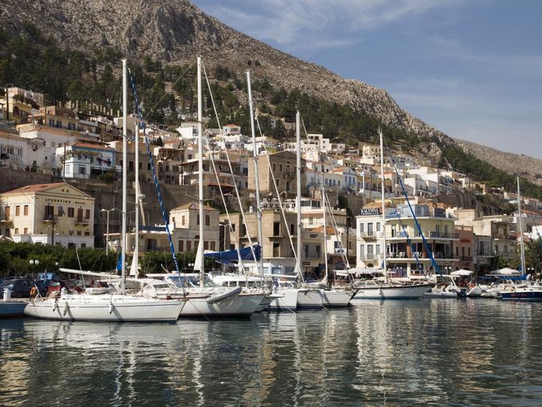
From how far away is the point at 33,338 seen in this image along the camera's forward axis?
31249 mm

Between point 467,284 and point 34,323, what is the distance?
46472 mm

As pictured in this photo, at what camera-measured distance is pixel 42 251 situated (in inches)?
2276

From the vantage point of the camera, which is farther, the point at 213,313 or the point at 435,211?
the point at 435,211

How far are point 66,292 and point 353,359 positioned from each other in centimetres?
2099

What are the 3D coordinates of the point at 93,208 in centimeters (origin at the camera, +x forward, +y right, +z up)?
(7187, -1703, -51)

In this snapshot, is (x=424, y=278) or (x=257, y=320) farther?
(x=424, y=278)

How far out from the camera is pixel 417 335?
32762 mm

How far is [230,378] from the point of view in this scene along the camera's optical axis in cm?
2157

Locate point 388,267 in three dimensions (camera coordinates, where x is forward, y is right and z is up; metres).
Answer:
(77.40, 12.12, -6.64)

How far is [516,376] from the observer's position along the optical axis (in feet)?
71.5

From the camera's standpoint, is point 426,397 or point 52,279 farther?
point 52,279

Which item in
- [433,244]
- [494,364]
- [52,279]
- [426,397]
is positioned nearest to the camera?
[426,397]

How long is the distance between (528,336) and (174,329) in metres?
15.7

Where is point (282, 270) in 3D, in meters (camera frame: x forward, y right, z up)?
(65.18, 0.96, -5.85)

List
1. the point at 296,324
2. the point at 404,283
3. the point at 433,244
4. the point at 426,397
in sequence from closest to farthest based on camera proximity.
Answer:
1. the point at 426,397
2. the point at 296,324
3. the point at 404,283
4. the point at 433,244

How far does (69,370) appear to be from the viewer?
23.0 metres

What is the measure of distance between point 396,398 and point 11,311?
88.8ft

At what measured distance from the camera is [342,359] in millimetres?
25243

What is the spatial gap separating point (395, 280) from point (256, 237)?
52.2ft

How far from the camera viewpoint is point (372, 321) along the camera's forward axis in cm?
3955

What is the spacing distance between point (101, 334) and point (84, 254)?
88.1ft

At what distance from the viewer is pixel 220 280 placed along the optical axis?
46010 mm
